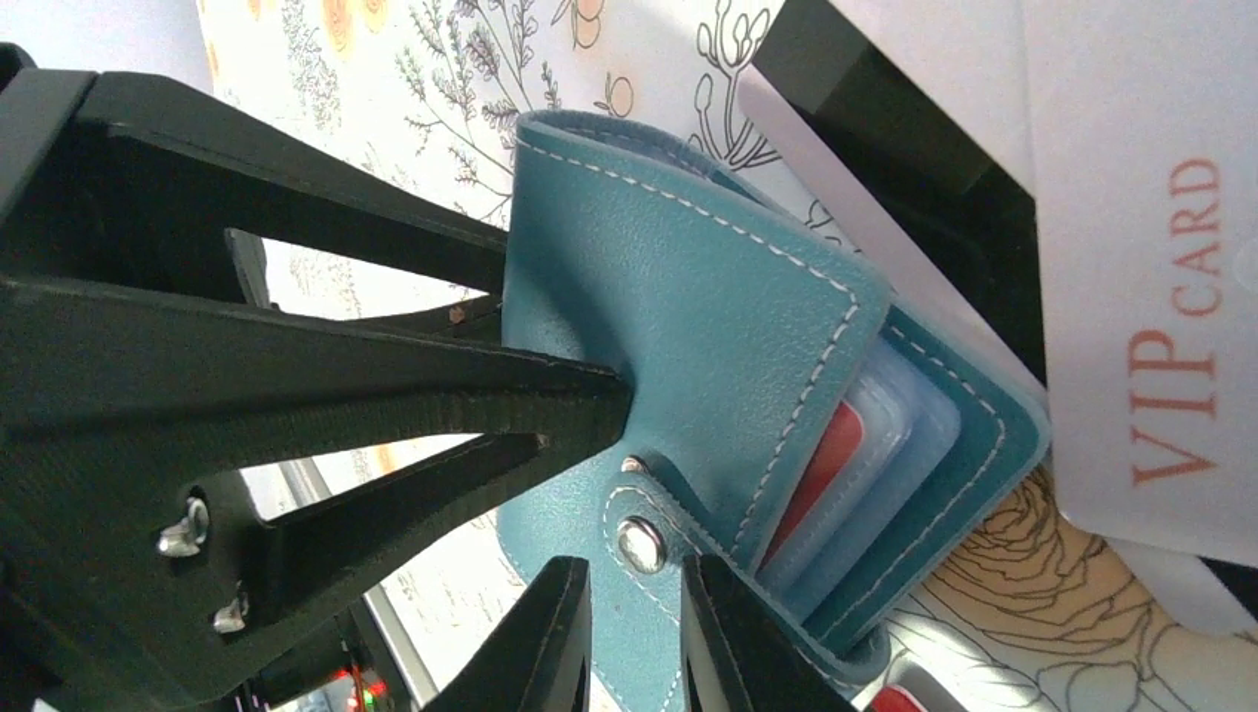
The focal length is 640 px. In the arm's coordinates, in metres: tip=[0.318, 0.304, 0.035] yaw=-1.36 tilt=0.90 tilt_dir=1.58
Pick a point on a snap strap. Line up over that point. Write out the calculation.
Snap strap: at (641, 545)
Where the gripper would land: (667, 576)
Error right in the picture ~ -0.004 m
Error up in the picture ~ 0.003 m
Picture right, in the arm's axes = (cos(yaw), sin(yaw)) = (cos(-1.36), sin(-1.36)) = (0.209, -0.978)
Picture up, in the arm's axes = (-sin(yaw), cos(yaw)) = (0.978, 0.209)
Move = error right * picture right + error up * picture up = -0.004 * (0.209, -0.978) + 0.003 * (0.978, 0.209) = (0.002, 0.005) m
New position = tip + move = (0.318, 0.304) + (0.002, 0.005) = (0.320, 0.309) m
Length of the move = sqrt(0.002**2 + 0.005**2) = 0.005 m
Already lined up (within 0.02 m)? 0.005 < 0.02, so yes
